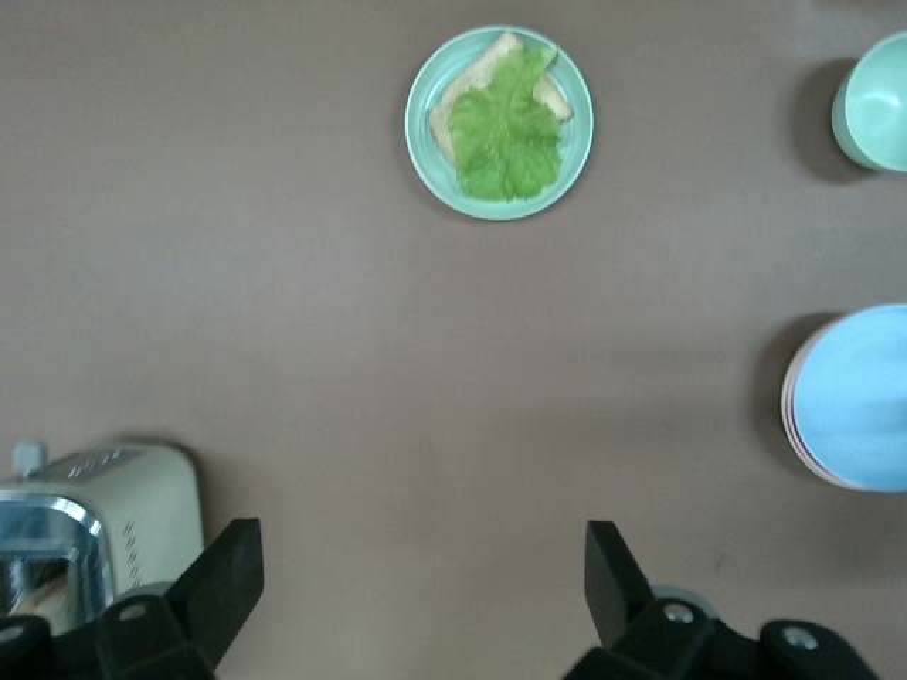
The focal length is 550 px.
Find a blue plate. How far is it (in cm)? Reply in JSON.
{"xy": [455, 55], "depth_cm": 58.3}
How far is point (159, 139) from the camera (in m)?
0.600
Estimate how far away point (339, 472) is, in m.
0.633
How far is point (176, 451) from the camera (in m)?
0.616
